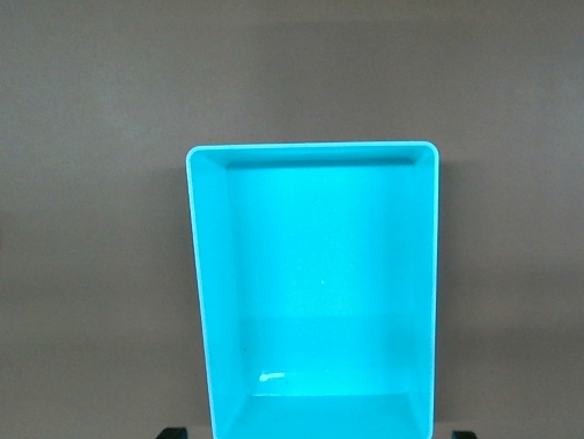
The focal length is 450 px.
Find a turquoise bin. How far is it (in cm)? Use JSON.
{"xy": [316, 235], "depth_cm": 52.8}
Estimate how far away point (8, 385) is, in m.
0.568
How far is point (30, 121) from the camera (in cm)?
50.3
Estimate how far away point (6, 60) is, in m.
0.491
